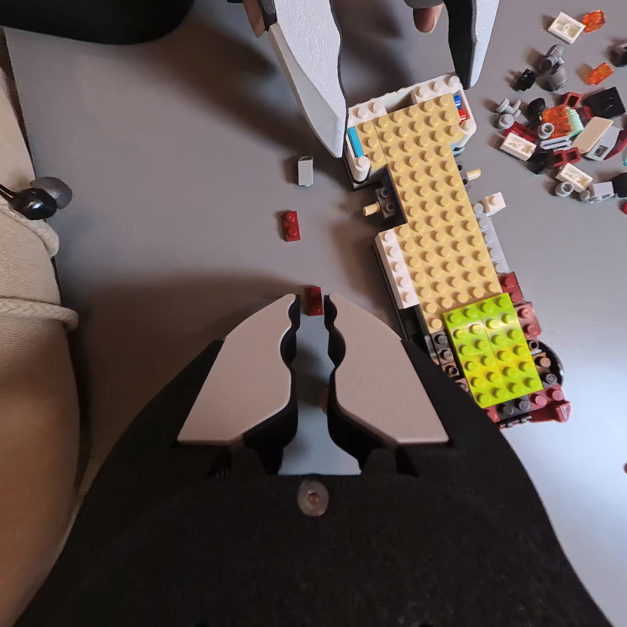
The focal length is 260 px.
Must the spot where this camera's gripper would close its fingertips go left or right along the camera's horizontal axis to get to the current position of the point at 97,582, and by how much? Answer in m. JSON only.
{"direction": "left", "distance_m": 0.032}

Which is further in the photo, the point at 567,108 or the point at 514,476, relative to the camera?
the point at 567,108

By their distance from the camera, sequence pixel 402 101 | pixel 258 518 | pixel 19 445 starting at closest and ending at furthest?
pixel 258 518 → pixel 19 445 → pixel 402 101

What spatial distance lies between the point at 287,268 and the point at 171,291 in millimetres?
69

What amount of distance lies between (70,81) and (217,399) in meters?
0.22

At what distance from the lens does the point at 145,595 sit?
0.127 ft

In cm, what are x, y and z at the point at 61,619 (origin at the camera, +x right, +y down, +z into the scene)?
(-3.6, 4.3, 3.7)

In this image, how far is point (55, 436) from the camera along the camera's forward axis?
0.12 metres

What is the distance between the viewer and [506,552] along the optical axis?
0.141 ft

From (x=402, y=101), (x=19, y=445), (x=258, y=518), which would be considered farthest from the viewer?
(x=402, y=101)

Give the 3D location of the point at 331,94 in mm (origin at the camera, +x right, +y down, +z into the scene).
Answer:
(8, -95, 114)

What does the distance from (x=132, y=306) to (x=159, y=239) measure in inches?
1.68

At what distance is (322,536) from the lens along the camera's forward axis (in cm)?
4.5

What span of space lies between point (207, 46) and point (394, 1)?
4.50 inches

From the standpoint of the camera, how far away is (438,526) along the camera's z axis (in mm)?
46

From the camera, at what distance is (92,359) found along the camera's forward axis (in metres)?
0.15

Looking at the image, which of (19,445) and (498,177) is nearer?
(19,445)

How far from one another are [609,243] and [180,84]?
0.870 feet

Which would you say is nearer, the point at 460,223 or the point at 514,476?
the point at 514,476

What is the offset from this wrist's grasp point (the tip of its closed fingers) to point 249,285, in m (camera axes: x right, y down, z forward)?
(-0.037, -0.008, 0.009)

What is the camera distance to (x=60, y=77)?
159 mm

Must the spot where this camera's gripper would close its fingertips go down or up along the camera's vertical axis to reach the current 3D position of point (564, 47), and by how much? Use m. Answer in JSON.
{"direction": "up", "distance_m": 0.146}

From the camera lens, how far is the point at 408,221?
0.433 feet

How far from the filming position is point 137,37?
155 millimetres

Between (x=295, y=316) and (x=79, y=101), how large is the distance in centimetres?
18.8

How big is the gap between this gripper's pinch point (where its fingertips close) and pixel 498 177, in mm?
128

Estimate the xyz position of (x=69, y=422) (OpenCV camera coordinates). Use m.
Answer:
(-0.120, 0.054, 0.130)
